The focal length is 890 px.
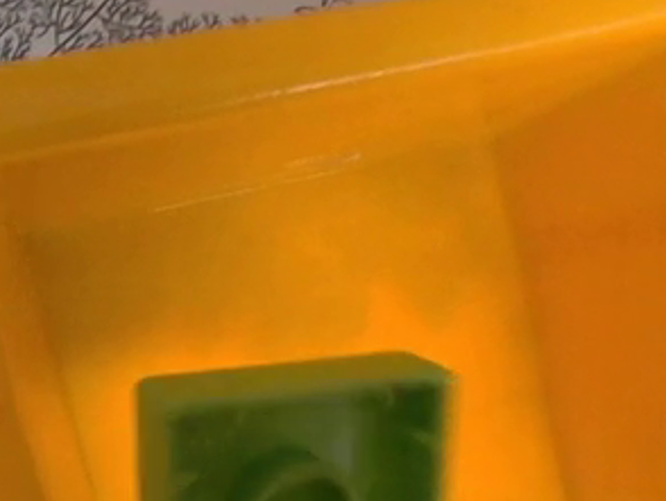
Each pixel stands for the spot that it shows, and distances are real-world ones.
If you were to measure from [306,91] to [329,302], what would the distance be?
81 mm

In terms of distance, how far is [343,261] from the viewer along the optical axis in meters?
0.184

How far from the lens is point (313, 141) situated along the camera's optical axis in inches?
5.88

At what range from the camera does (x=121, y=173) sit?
126 mm

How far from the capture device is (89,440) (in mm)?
168

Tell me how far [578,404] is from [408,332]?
38mm

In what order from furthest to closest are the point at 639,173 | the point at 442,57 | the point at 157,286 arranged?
the point at 157,286 > the point at 639,173 > the point at 442,57

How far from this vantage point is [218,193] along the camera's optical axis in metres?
0.178

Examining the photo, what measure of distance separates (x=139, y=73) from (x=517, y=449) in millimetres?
124

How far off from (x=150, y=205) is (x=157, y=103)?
0.070 meters

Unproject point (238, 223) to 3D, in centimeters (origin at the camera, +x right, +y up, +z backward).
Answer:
(-1.9, 0.5, -18.0)

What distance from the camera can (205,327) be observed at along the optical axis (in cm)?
17.6

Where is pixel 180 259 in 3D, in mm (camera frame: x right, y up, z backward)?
(-31, -2, -176)

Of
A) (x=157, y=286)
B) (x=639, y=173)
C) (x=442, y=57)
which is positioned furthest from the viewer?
(x=157, y=286)

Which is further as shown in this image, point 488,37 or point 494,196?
point 494,196

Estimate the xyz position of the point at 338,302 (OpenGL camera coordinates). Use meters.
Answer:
(0.001, -0.011, -0.183)

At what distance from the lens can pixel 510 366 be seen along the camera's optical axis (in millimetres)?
191

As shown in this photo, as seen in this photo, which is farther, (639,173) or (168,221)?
(168,221)

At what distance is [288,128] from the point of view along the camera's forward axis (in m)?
0.127

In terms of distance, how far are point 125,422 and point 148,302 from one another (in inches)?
0.95

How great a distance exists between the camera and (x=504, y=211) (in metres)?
0.193

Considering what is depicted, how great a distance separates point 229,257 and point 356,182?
0.101 feet

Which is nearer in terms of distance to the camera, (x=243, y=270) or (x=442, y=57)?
(x=442, y=57)
